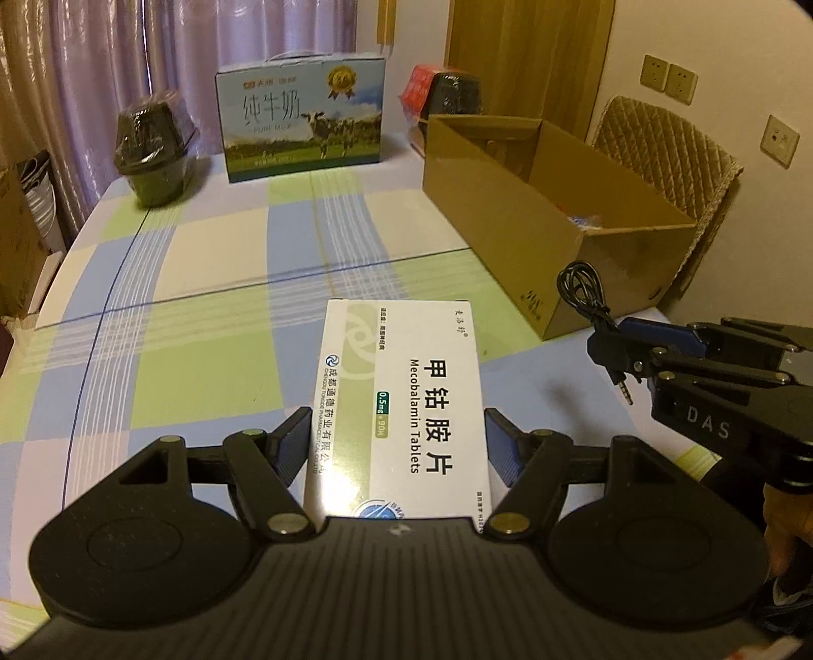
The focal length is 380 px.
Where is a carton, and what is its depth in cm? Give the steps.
Position in the image: (399, 427)
Edge pixels: (313, 410), (483, 415)
Span in pixels = √((483 − 313)² + (415 − 410)²) = 170 px
Physical span ≈ 6.7 cm
Distance from the camera = focal length × physical span / span in pixels = 380 × 6.7 / 170 = 15.0 cm
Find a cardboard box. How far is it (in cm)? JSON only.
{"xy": [514, 184], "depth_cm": 34.7}
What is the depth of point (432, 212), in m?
0.537
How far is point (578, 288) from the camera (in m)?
0.217
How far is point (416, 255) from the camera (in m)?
0.461
